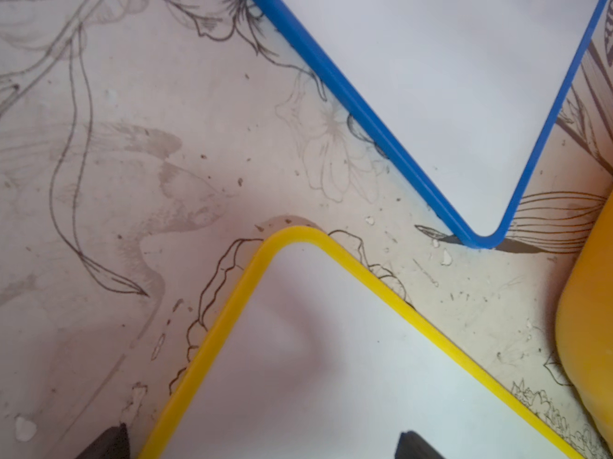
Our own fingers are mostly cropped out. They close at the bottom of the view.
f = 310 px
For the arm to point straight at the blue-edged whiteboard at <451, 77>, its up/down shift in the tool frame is 0.098 m up.
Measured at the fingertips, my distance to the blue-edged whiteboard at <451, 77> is 0.171 m.
